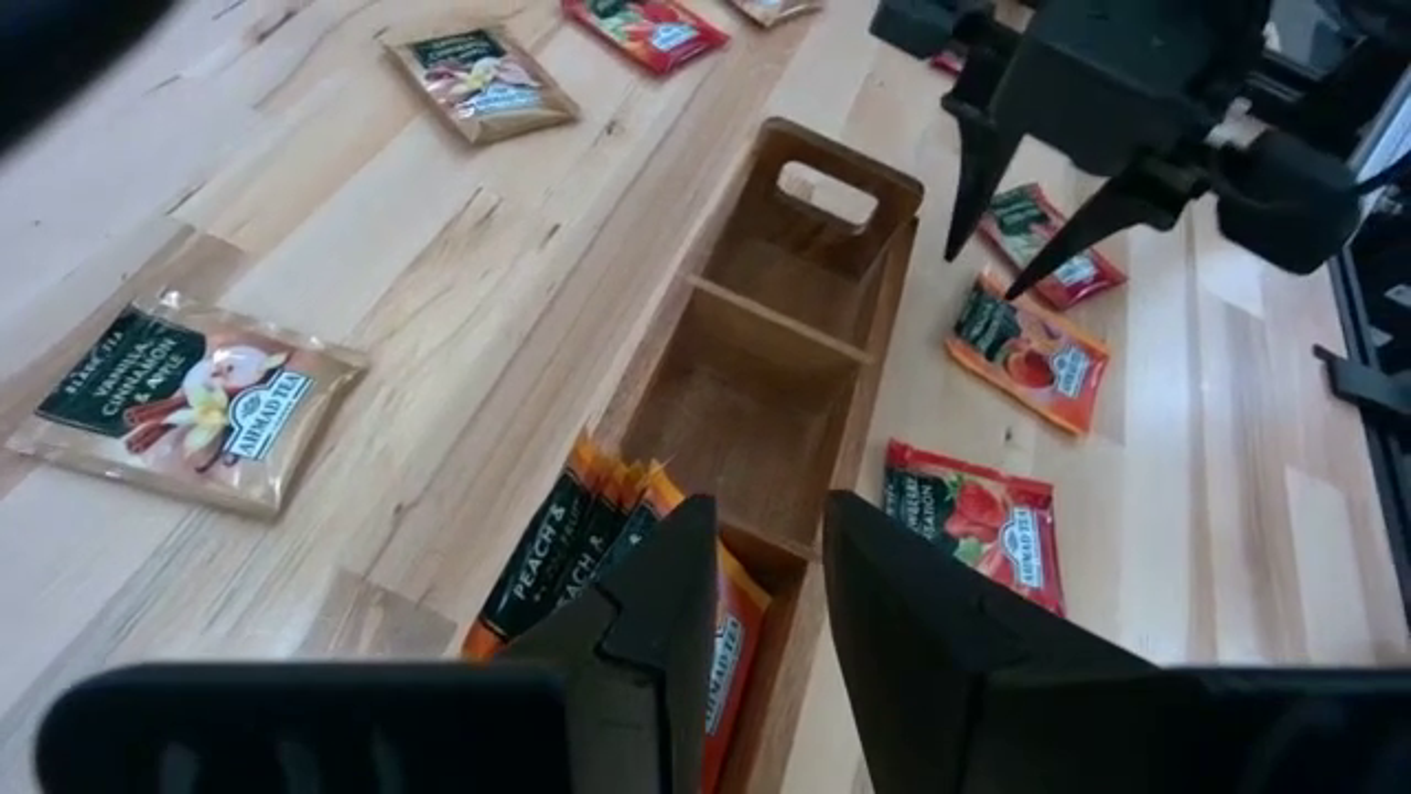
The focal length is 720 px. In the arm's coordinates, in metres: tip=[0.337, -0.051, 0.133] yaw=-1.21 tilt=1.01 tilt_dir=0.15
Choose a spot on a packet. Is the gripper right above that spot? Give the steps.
Packet: pixel (188, 409)
Spot straight below the gripper: (611, 718)
Offset right in the image ≈ -0.141 m
Offset up in the image ≈ 0.080 m
Image right, in the arm's axes = (cos(yaw), sin(yaw)) = (cos(-1.21), sin(-1.21)) = (0.353, -0.936)
Image up, in the arm's axes = (-sin(yaw), cos(yaw)) = (0.936, 0.353)
Move = offset right × image right + offset up × image up = -0.141 × (0.353, -0.936) + 0.080 × (0.936, 0.353) = (0.025, 0.160) m
New position = tip + move = (0.337, -0.051) + (0.025, 0.160) = (0.362, 0.109) m
Length of the move = √(0.025² + 0.160²) = 0.162 m
Lined up (within 0.02 m)? 0.162 ≥ 0.02, so no
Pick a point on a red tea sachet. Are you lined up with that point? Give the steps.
Red tea sachet: pixel (962, 503)
Spot straight below the gripper: (611, 718)
Offset right in the image ≈ 0.130 m
Offset up in the image ≈ 0.084 m
Image right, in the arm's axes = (cos(yaw), sin(yaw)) = (cos(-1.21), sin(-1.21)) = (0.353, -0.936)
Image up, in the arm's axes = (-sin(yaw), cos(yaw)) = (0.936, 0.353)
Move = offset right × image right + offset up × image up = 0.130 × (0.353, -0.936) + 0.084 × (0.936, 0.353) = (0.125, -0.092) m
New position = tip + move = (0.337, -0.051) + (0.125, -0.092) = (0.462, -0.143) m
Length of the move = √(0.125² + (-0.092)²) = 0.155 m
Lined up (within 0.02 m)? 0.155 ≥ 0.02, so no
